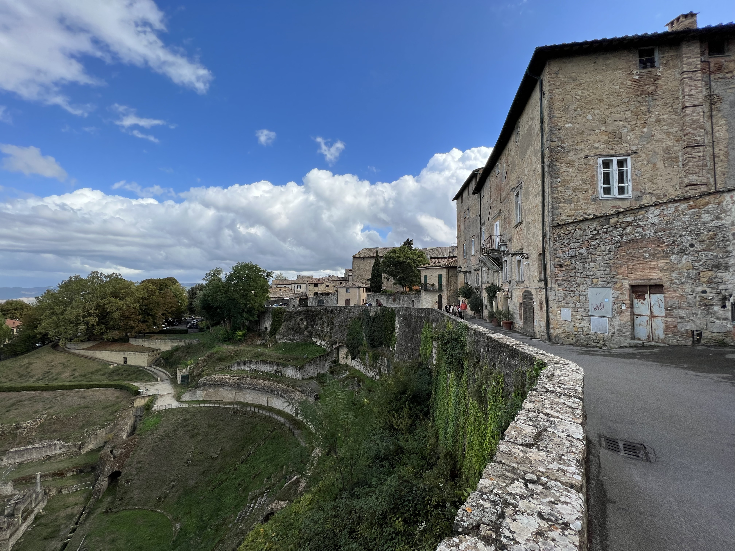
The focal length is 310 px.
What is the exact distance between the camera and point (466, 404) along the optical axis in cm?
744

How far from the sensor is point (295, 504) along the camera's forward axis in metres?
10.7

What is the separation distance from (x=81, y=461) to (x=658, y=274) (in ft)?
108

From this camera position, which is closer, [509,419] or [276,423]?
[509,419]

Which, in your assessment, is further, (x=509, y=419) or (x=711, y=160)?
(x=711, y=160)

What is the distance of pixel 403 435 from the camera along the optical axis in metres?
11.0

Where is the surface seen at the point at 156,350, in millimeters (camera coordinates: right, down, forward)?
(-28166, 10036, 41844)

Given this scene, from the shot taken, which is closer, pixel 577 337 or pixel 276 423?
pixel 577 337

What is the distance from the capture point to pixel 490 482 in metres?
2.06

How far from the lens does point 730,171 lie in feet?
35.3

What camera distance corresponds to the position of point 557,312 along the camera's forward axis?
36.6ft

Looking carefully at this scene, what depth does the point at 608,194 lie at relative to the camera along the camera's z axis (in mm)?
11398

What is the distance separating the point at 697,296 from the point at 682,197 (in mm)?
2876

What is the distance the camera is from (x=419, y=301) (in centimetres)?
3167

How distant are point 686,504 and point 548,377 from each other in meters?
1.65

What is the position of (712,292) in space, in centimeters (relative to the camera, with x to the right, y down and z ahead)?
(952, 46, 863)

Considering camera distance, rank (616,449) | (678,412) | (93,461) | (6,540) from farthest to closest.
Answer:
1. (93,461)
2. (6,540)
3. (678,412)
4. (616,449)

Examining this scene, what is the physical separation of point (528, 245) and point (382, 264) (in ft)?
97.9

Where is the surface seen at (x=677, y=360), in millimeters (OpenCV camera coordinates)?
(7315, 1999, 7379)

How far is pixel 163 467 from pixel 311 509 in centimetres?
1517

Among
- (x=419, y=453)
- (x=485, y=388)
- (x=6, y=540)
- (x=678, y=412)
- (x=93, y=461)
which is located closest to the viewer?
(x=678, y=412)

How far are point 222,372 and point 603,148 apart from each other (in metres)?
31.2

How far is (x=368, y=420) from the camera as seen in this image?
1298 centimetres
